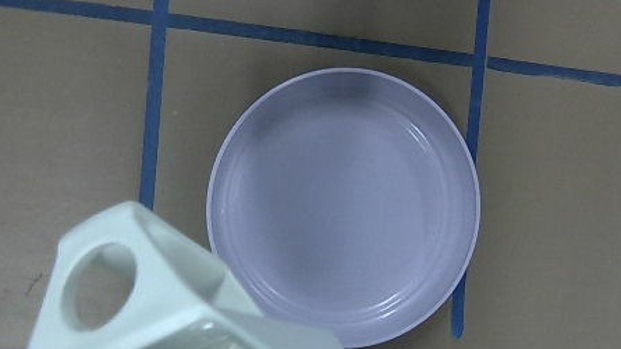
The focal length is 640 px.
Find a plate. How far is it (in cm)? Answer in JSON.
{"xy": [343, 203], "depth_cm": 47.6}
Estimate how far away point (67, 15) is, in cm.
43.4
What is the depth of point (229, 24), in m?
0.457
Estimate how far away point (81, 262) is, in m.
0.183
